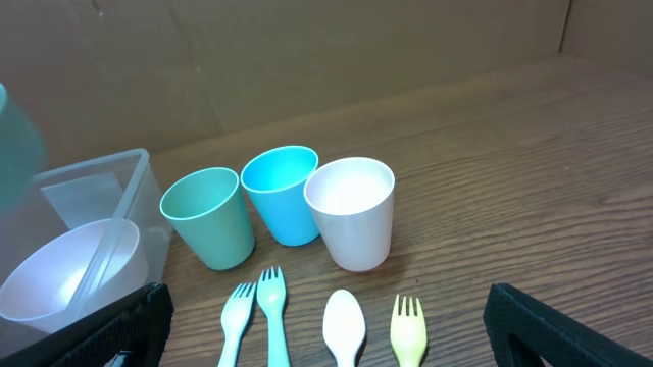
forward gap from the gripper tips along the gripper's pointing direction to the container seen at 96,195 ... 0.267 metres
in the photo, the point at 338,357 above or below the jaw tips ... below
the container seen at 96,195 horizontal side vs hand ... left
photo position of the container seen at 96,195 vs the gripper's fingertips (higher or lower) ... higher
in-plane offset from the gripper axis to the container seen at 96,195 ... left: 0.266 metres; down: 0.102 metres
